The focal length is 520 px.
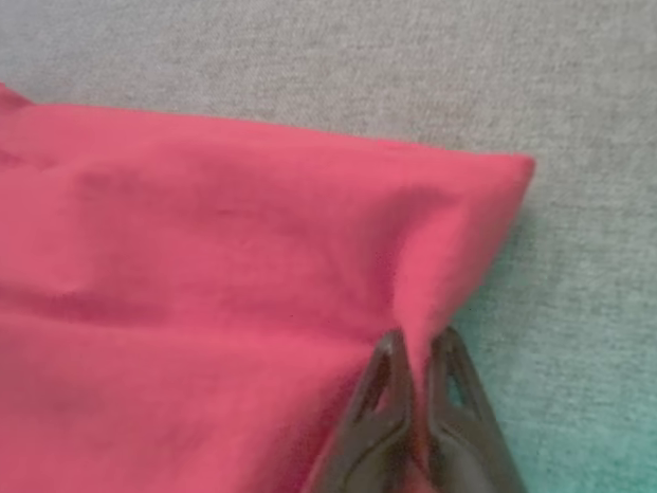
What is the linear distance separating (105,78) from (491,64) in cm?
13.2

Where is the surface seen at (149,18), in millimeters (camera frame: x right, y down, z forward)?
(-60, -78, 199)

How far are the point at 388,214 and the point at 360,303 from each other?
18 millimetres

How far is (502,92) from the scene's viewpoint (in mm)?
119

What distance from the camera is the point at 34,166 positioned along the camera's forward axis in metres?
0.16

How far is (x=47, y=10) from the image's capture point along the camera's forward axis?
0.24m

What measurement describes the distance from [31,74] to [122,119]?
88 mm

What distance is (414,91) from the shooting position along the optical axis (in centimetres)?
13.0

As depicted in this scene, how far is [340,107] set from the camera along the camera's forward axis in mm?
138

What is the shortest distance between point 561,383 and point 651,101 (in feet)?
0.20

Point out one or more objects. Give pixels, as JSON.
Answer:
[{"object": "garment", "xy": [105, 335]}]

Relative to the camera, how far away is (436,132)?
122 mm

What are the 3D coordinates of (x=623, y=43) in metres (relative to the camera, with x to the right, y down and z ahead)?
(0.065, -0.045, 0.111)

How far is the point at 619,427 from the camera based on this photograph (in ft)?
0.26

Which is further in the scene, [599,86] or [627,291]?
[599,86]

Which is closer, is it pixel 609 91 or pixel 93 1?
pixel 609 91

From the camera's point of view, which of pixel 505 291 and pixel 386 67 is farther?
pixel 386 67

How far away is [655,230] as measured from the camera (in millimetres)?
90
